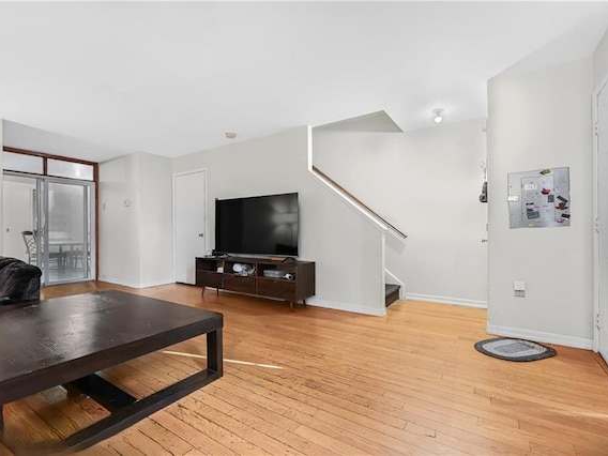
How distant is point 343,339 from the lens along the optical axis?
282cm

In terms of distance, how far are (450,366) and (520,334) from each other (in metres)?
1.03

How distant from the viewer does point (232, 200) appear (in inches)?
179

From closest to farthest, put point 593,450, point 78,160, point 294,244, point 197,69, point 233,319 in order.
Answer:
point 593,450, point 197,69, point 233,319, point 294,244, point 78,160

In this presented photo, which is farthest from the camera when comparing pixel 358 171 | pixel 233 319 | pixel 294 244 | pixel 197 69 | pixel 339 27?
pixel 358 171

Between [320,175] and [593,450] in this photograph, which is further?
[320,175]

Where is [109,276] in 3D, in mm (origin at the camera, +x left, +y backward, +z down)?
(3695, -5731, 923)

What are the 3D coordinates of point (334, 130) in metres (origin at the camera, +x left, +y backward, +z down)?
(-0.47, -4.94, -1.54)

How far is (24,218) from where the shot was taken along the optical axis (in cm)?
508

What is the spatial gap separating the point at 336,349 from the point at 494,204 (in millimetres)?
1971

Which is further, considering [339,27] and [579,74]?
[579,74]

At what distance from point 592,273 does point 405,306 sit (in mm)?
1859

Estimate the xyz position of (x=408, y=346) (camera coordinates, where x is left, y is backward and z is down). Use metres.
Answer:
(-0.88, -2.68, 1.00)

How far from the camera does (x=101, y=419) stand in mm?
1581

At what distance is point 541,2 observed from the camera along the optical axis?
2.00 metres

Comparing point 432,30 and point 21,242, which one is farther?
point 21,242

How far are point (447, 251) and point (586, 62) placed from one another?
7.58 ft

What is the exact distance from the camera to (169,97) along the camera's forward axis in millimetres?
3202

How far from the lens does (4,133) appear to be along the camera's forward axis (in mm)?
4109

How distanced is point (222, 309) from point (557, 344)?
3.30 metres

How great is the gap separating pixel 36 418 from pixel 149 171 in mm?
4502

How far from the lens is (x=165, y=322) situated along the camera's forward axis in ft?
6.22

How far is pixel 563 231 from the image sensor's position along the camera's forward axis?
2716 millimetres
